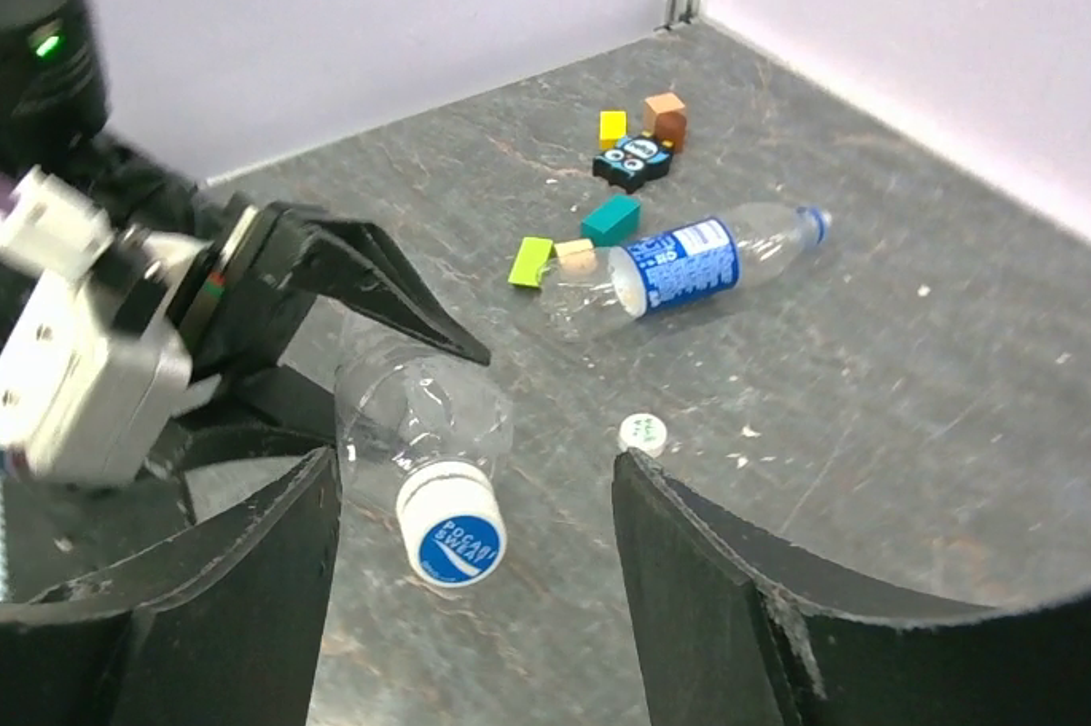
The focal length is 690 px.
real length of the bottle seen at column 607, row 285? 22.8 centimetres
Now find how far the label seen at column 687, row 260 is from the small white cap seen at column 639, row 429. 13.0 centimetres
How broad is the bottle seen at column 607, row 285? 5.2 centimetres
